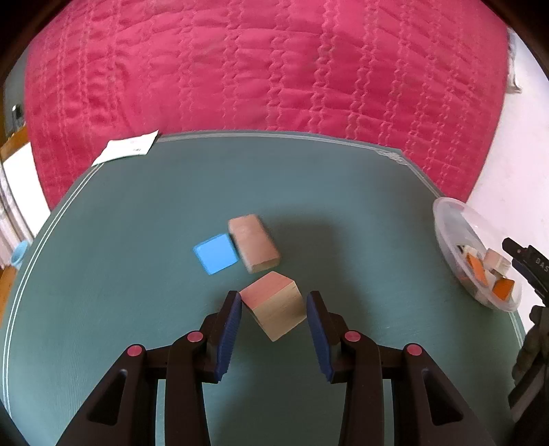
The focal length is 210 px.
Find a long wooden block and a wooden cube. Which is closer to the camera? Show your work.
Long wooden block: pixel (254, 247), depth ≈ 18.6 cm
Wooden cube: pixel (275, 304), depth ≈ 11.7 cm
Comparison: 11.7 < 18.6
Closer to the camera: wooden cube
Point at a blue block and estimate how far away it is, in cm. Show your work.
Pixel: (215, 253)
Opposite edges: (209, 238), (223, 269)
Size in the image = √((223 - 209)² + (269 - 238)²) = 34 px
True size ≈ 2.9 cm
Distance from the camera = focal length × true size / size in the image = 210 × 2.9 / 34 = 17.9 cm
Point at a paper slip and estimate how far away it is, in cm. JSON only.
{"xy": [127, 149], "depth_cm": 33.7}
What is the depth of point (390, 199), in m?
0.30
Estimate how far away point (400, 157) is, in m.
0.46
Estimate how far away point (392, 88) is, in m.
0.37
